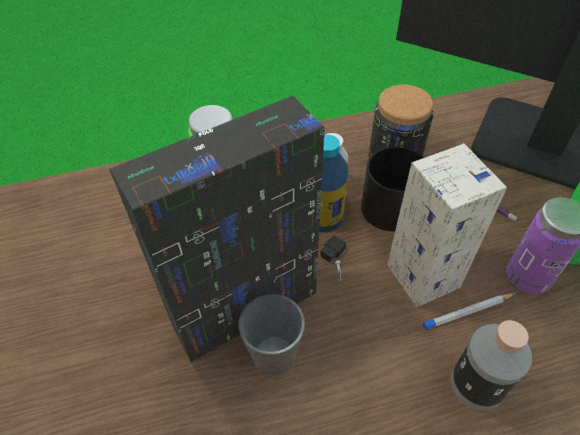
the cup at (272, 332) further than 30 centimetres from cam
yes
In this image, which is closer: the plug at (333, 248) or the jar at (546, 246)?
the jar
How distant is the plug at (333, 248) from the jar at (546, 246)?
27.3 centimetres
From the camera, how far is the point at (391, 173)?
81.0 centimetres
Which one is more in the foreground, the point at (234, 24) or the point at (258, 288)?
the point at (258, 288)
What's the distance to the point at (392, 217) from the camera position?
75.8 centimetres
